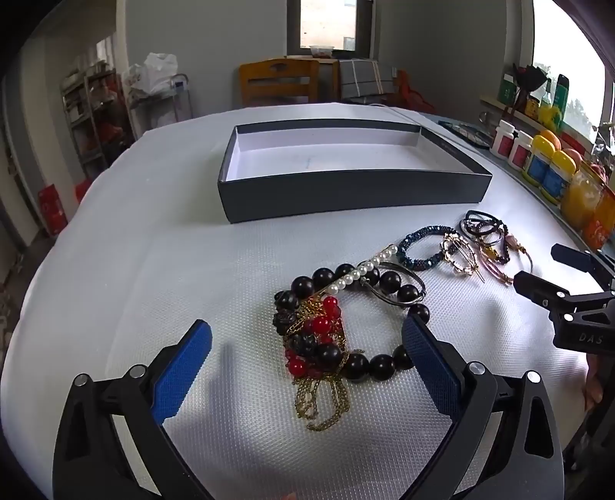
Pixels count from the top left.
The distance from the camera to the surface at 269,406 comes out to 102 mm.
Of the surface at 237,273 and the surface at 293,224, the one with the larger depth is the surface at 293,224.
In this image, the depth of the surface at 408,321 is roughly 103 mm.
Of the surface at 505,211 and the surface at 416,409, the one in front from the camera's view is the surface at 416,409.
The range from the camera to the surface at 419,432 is 87 mm.
